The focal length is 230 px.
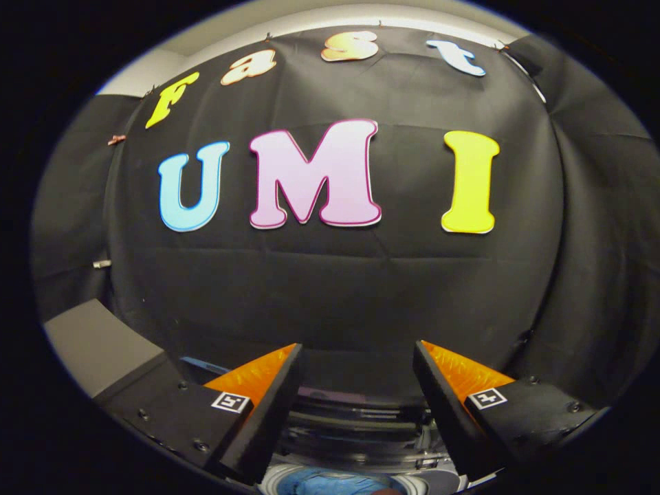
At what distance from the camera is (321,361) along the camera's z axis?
666 mm

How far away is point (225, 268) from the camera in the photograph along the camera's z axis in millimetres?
662

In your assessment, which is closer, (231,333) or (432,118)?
(432,118)

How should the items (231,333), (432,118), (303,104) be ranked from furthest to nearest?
1. (231,333)
2. (303,104)
3. (432,118)

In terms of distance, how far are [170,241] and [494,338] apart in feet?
3.929

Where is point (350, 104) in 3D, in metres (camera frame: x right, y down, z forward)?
(0.039, -0.463, 0.509)

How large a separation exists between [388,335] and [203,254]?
0.658 meters

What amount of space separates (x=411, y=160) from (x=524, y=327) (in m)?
0.742

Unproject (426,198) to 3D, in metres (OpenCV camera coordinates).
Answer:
(0.240, -0.146, 0.520)

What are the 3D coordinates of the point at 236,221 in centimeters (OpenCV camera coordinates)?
(-28.0, -8.9, 63.1)

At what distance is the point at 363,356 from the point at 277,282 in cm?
37.9

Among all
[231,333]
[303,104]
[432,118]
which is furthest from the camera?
[231,333]

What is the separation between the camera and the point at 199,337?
746 millimetres

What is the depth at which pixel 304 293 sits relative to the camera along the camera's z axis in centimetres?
63.1

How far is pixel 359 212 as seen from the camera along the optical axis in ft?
1.832

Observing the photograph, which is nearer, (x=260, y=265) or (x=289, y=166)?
(x=289, y=166)

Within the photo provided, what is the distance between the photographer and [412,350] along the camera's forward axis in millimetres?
600

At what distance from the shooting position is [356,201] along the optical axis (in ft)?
1.819

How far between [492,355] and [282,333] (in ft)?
2.435

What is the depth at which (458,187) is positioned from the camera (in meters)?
0.497

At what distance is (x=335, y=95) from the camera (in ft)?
1.676

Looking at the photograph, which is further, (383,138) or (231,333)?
(231,333)

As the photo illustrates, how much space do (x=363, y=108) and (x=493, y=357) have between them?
3.358 ft
